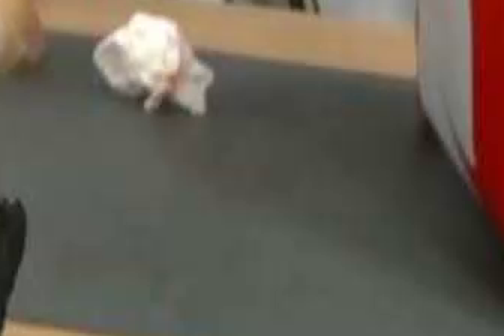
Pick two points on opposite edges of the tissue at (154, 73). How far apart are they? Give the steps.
True span ~ 5.0 cm
Endpoints: (127, 96), (191, 45)
Apparent span = sqrt((191 - 127)**2 + (96 - 45)**2) = 82 px
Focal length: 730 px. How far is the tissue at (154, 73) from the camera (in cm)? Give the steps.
Depth = focal length * true span / apparent span = 730 * 5.0 / 82 = 44.5 cm
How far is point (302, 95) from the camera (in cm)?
52.5
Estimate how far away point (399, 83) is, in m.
0.57
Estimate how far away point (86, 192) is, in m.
0.34
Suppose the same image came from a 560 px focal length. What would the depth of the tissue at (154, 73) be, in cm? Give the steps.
Depth = focal length * true span / apparent span = 560 * 5.0 / 82 = 34.1 cm
